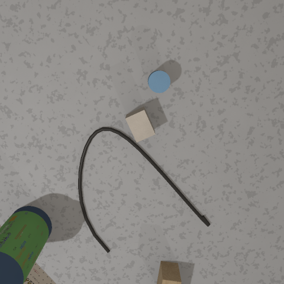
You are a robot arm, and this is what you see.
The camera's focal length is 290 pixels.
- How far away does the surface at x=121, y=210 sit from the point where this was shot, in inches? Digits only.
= 16.0
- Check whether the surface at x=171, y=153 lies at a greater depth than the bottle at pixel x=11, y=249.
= yep
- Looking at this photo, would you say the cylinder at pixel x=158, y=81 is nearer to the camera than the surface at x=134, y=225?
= yep
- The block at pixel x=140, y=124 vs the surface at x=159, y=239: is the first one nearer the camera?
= yep
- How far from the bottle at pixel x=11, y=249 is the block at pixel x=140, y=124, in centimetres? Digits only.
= 20.0
